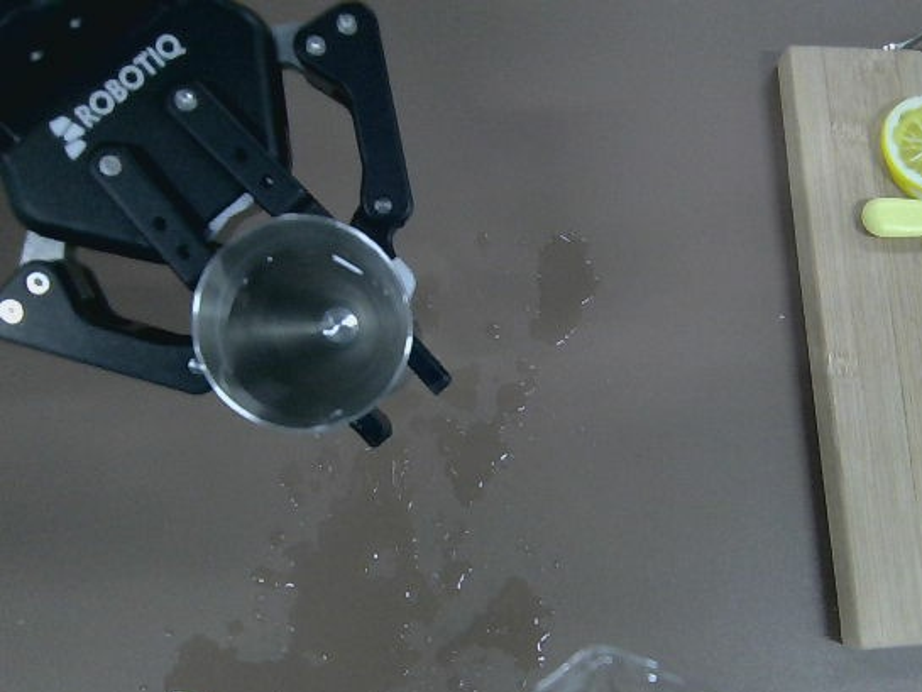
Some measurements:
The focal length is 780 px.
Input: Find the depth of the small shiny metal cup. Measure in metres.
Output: About 0.182 m
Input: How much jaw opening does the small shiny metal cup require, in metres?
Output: About 0.047 m
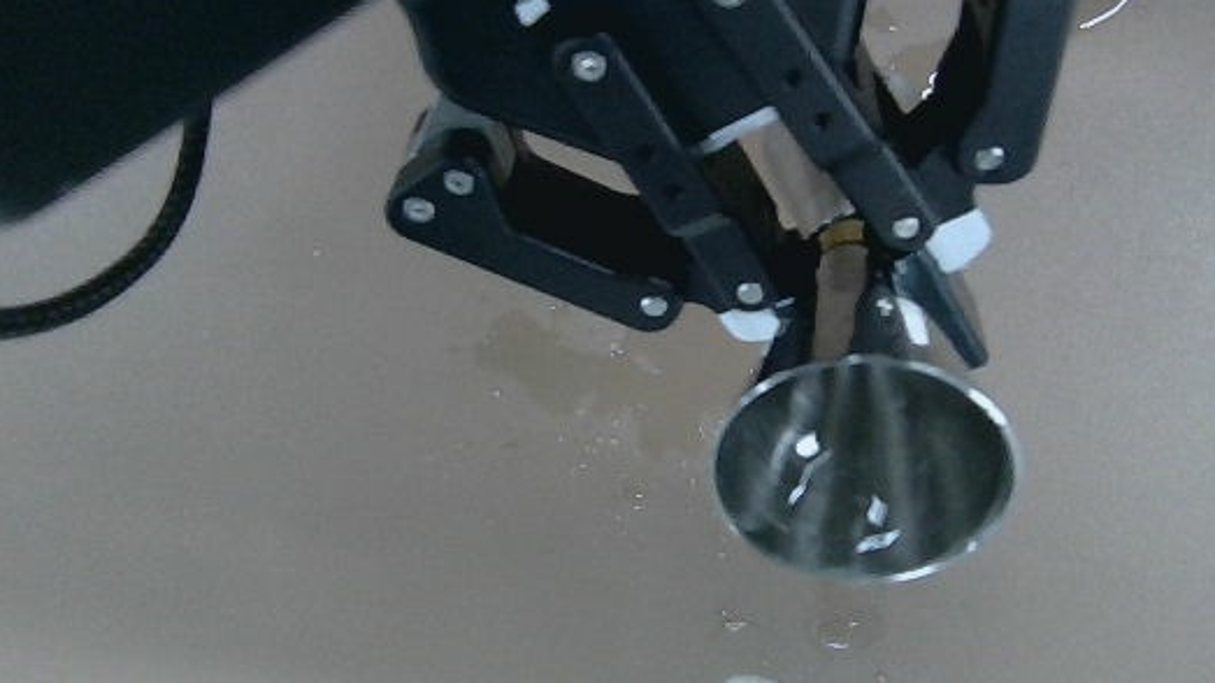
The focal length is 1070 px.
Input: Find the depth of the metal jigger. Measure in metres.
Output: About 0.179 m
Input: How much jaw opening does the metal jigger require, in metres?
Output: About 0.047 m
